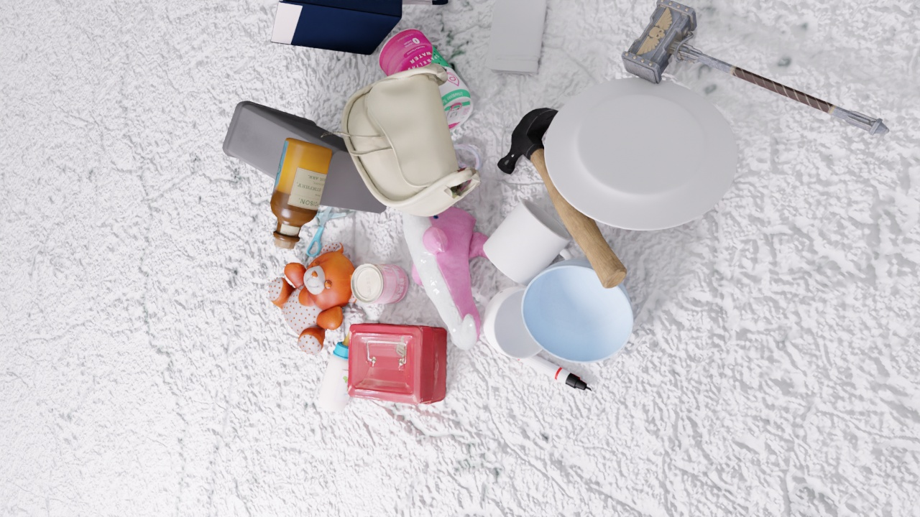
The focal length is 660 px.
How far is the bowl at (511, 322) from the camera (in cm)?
95.8
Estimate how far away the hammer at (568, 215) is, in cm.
88.7
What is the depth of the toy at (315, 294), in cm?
114.7
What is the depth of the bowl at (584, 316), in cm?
90.7
